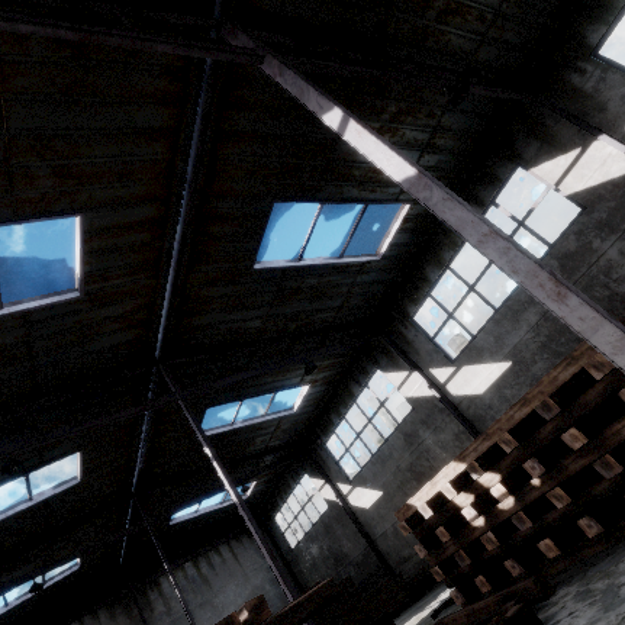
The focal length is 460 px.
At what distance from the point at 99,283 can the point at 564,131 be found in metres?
11.0

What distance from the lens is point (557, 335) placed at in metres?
12.4

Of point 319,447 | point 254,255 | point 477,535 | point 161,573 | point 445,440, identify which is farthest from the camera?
point 161,573

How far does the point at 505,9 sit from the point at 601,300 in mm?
6653

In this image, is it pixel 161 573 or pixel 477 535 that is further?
pixel 161 573

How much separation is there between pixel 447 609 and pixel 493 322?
7.49 metres

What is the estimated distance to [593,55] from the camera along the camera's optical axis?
1104 cm

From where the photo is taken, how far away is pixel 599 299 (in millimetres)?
11591

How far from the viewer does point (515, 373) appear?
44.0 feet

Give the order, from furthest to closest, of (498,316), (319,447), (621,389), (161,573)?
(161,573) → (319,447) → (498,316) → (621,389)

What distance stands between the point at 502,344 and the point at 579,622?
9785 mm

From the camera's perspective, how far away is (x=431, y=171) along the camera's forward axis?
500 inches

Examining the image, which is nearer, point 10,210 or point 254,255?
point 10,210

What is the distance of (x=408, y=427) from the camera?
657 inches

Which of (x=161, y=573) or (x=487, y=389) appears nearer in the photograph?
(x=487, y=389)

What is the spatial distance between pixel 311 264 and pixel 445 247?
14.2 ft

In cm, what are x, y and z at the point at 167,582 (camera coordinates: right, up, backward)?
(-747, -1386, -2219)

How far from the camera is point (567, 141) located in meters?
11.6

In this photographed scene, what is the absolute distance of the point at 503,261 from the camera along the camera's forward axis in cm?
464

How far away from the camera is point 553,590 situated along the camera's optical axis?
584 centimetres

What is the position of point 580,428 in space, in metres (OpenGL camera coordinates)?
(3.33, -1.49, -6.05)

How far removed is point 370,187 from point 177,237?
196 inches

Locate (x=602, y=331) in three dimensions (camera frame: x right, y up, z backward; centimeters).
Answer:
(240, -18, -411)
